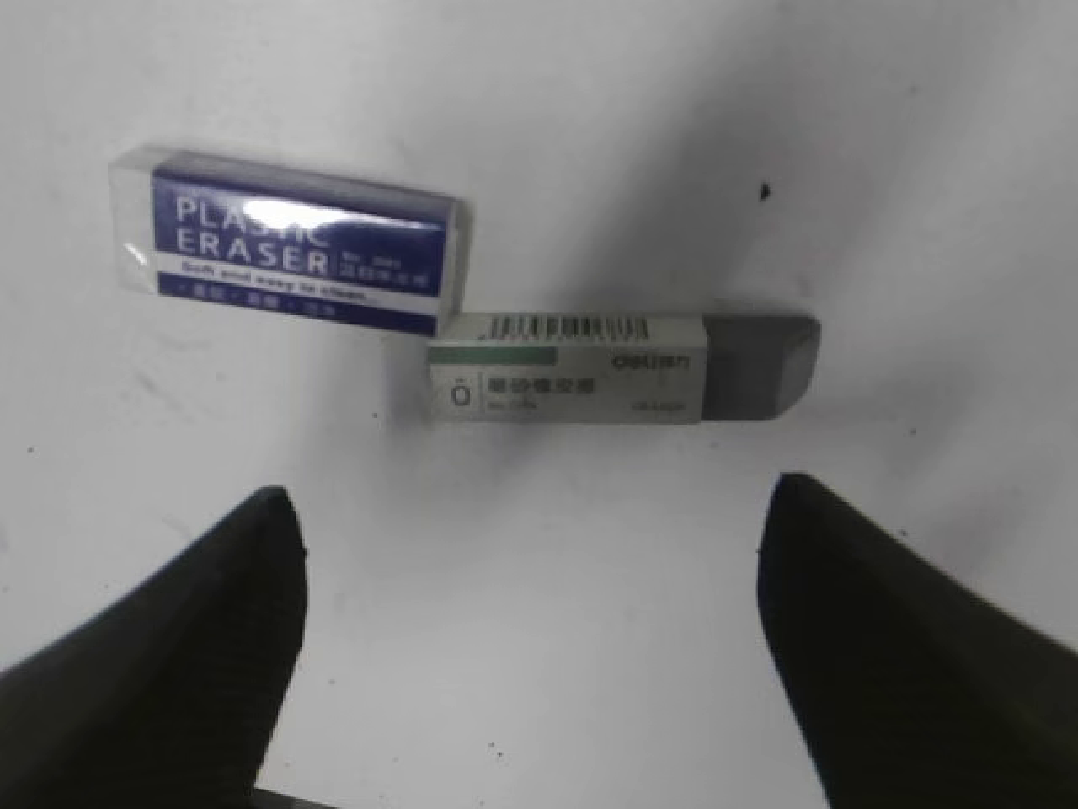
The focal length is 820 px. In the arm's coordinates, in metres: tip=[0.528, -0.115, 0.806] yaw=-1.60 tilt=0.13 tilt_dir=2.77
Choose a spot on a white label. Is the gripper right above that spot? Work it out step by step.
White label: pixel (624, 373)
Spot straight below the gripper: (538, 434)
Gap right in the image: about 0.015 m
Gap up in the image: about 0.012 m
Image right, in the arm's axes = (cos(yaw), sin(yaw)) = (cos(-1.60), sin(-1.60)) = (-0.029, -1.000)
Image up, in the arm's axes = (-sin(yaw), cos(yaw)) = (1.000, -0.029)
Move = gap right * image right + gap up * image up = 0.015 * (-0.029, -1.000) + 0.012 * (1.000, -0.029) = (0.012, -0.015) m
New position = tip + move = (0.528, -0.115) + (0.012, -0.015) = (0.540, -0.130) m
Distance to move = sqrt(0.012^2 + (-0.015)^2) = 0.019 m
Lined up (within 0.02 m)? 0.019 < 0.02, so yes
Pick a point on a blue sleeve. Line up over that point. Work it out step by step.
Blue sleeve: pixel (295, 241)
Spot straight below the gripper: (538, 434)
Gap right in the image: about -0.037 m
Gap up in the image: about 0.036 m
Image right, in the arm's axes = (cos(yaw), sin(yaw)) = (cos(-1.60), sin(-1.60)) = (-0.029, -1.000)
Image up, in the arm's axes = (-sin(yaw), cos(yaw)) = (1.000, -0.029)
Move = gap right * image right + gap up * image up = -0.037 * (-0.029, -1.000) + 0.036 * (1.000, -0.029) = (0.037, 0.036) m
New position = tip + move = (0.528, -0.115) + (0.037, 0.036) = (0.565, -0.079) m
Distance to move = sqrt(0.037^2 + 0.036^2) = 0.052 m
Lined up before the move (within 0.02 m)? 0.052 >= 0.02, so no
